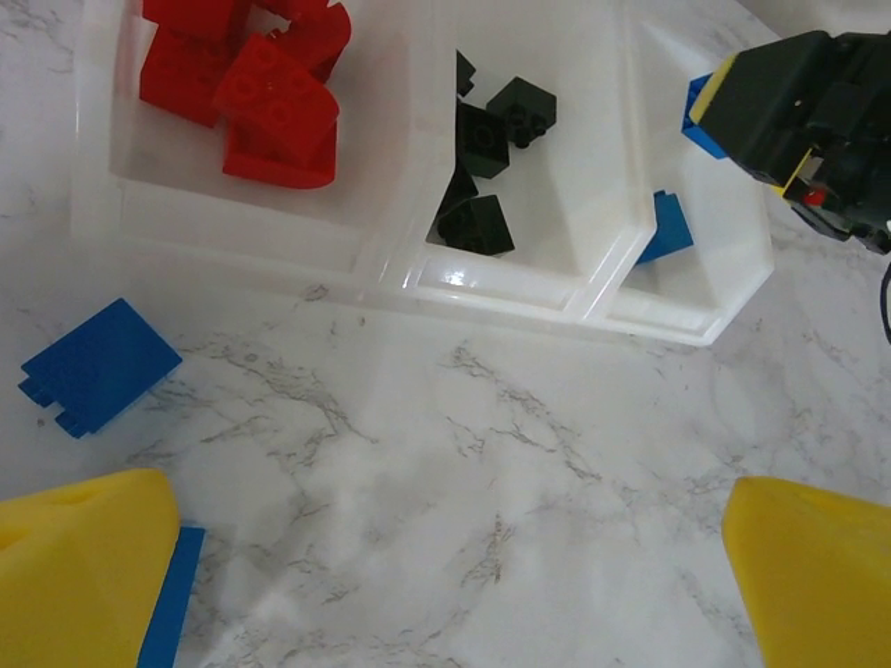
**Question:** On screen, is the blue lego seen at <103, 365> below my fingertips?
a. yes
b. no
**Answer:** b. no

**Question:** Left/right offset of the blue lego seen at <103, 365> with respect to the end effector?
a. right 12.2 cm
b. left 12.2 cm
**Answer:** b. left 12.2 cm

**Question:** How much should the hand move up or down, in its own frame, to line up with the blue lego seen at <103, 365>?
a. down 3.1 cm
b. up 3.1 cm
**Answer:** a. down 3.1 cm

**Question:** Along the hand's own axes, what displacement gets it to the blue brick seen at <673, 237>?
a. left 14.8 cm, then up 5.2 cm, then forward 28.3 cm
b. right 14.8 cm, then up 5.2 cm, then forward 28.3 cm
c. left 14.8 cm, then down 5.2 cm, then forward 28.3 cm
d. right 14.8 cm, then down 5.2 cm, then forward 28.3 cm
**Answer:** d. right 14.8 cm, then down 5.2 cm, then forward 28.3 cm

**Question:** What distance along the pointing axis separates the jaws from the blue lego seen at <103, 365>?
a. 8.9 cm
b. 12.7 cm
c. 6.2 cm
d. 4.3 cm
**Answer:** a. 8.9 cm

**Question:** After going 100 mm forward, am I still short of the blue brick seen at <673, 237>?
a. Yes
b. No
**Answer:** a. Yes

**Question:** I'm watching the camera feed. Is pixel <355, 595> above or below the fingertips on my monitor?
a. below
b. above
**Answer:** a. below

